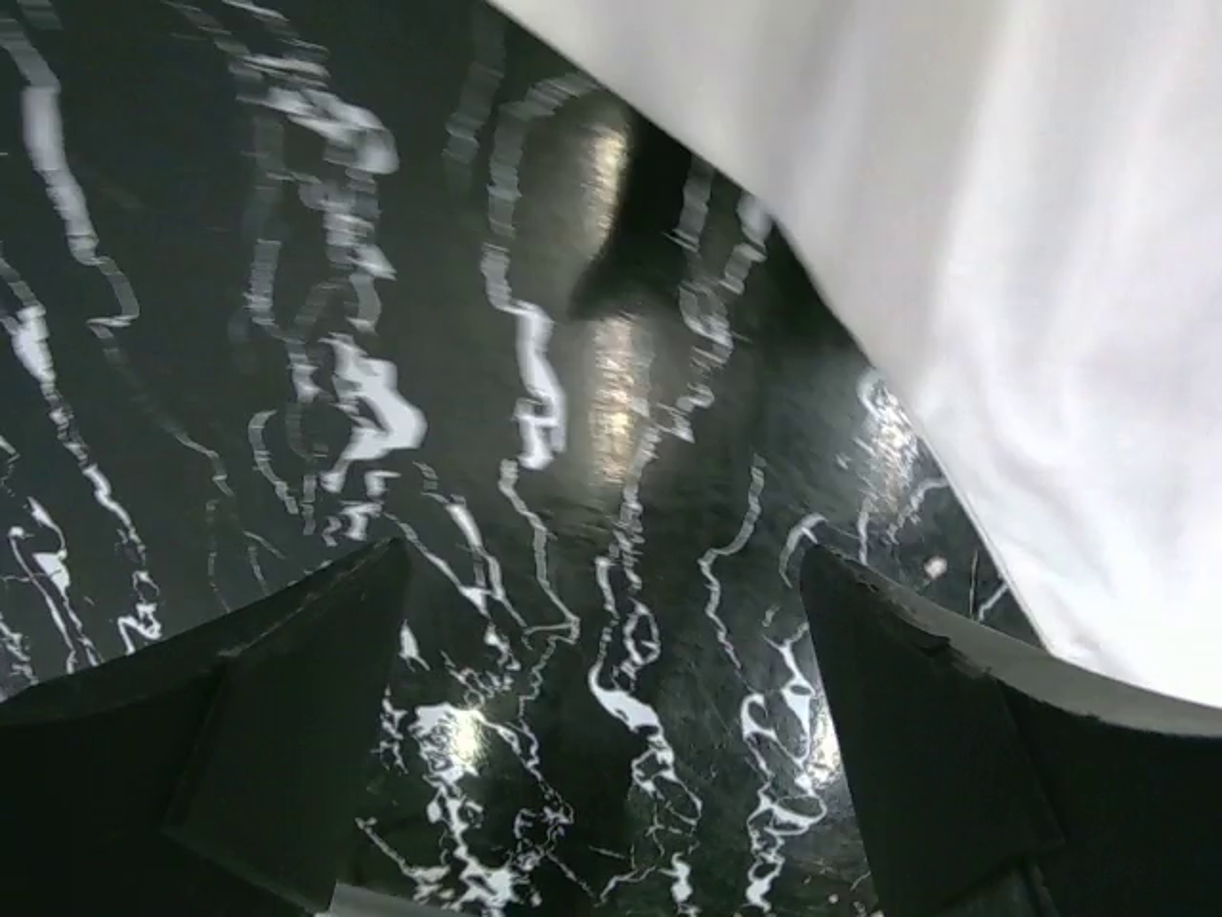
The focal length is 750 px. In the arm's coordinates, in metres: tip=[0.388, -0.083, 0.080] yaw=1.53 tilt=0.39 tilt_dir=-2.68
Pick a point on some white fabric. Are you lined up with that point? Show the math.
White fabric: pixel (990, 172)
Spot straight below the gripper: (656, 411)
Error right in the image ≈ 0.071 m
Error up in the image ≈ 0.067 m
Image right, in the arm's axes = (cos(yaw), sin(yaw)) = (cos(1.53), sin(1.53)) = (0.041, 0.999)
Image up, in the arm's axes = (-sin(yaw), cos(yaw)) = (-0.999, 0.041)
Move = error right · image right + error up · image up = 0.071 · (0.041, 0.999) + 0.067 · (-0.999, 0.041) = (-0.064, 0.074) m
New position = tip + move = (0.388, -0.083) + (-0.064, 0.074) = (0.324, -0.009) m
Distance to move = √((-0.064)² + 0.074²) = 0.098 m
Lined up (within 0.02 m)? 0.098 ≥ 0.02, so no
